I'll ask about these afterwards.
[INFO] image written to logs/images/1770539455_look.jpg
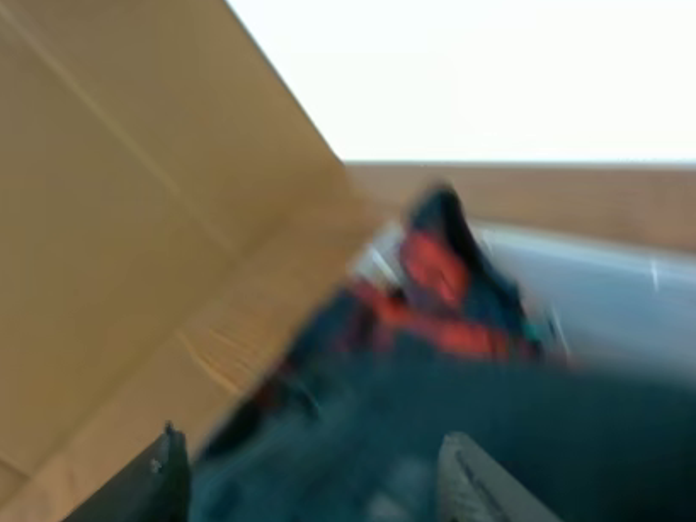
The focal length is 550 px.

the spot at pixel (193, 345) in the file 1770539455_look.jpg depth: 674 mm
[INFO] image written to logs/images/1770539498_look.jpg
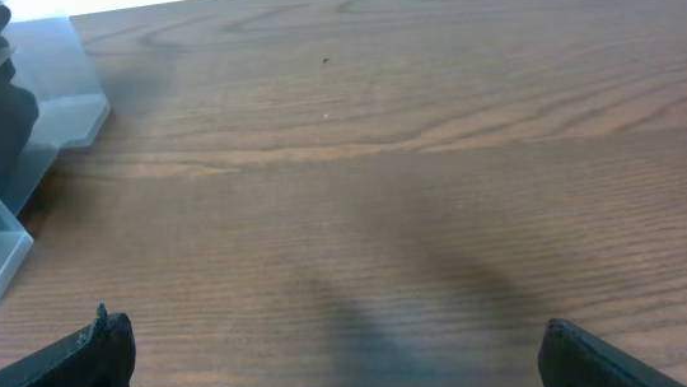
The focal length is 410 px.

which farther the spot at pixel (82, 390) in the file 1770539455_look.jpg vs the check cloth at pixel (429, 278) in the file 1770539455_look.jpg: the spot at pixel (82, 390) in the file 1770539455_look.jpg
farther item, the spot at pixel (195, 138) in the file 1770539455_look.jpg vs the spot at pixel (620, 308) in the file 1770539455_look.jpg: the spot at pixel (195, 138) in the file 1770539455_look.jpg
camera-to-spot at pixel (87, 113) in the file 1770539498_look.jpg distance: 392 mm
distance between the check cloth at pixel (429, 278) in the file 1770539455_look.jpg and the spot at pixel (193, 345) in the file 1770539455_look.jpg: 479 mm
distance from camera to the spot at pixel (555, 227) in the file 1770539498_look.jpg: 261 mm
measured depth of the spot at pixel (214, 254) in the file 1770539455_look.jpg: 742 mm
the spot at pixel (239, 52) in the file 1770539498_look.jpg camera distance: 452 mm
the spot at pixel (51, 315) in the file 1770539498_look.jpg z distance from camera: 256 mm
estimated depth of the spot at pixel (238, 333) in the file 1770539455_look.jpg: 632 mm
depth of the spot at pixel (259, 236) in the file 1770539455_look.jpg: 775 mm
